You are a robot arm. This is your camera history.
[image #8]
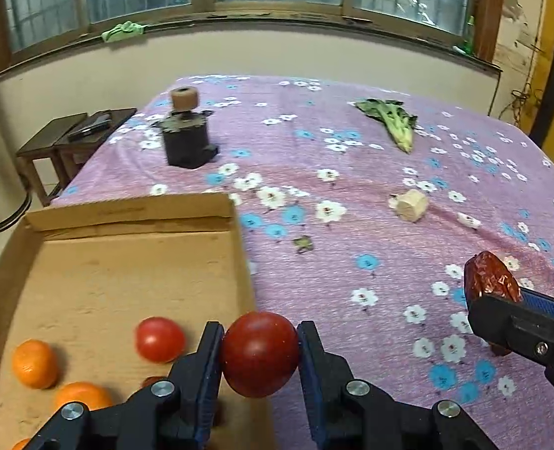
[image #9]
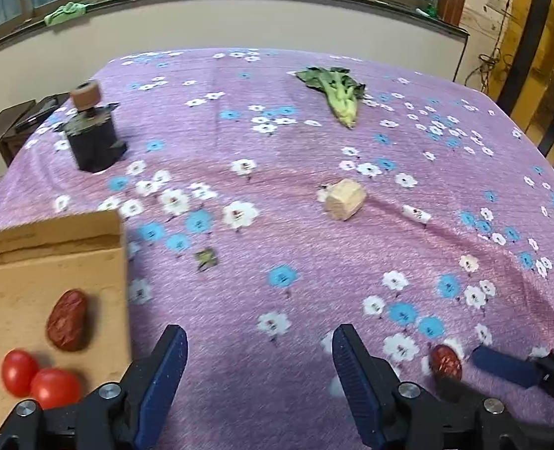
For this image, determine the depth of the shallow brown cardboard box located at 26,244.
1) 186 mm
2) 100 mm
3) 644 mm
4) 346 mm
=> 1
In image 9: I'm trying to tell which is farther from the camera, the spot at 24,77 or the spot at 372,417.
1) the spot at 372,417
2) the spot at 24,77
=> 2
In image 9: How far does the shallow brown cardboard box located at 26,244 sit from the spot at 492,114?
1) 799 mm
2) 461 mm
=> 1
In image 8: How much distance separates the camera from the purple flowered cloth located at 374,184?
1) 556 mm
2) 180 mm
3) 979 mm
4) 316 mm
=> 4
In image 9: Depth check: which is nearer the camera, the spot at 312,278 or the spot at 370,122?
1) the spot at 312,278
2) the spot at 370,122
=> 1
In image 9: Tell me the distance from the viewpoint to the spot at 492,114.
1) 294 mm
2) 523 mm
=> 2
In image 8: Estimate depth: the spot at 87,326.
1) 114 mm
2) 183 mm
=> 2
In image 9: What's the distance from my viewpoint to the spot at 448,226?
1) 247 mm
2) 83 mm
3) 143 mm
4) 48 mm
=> 1
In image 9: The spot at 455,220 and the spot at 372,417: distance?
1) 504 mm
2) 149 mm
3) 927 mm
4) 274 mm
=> 4
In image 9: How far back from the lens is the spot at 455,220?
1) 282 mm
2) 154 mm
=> 1
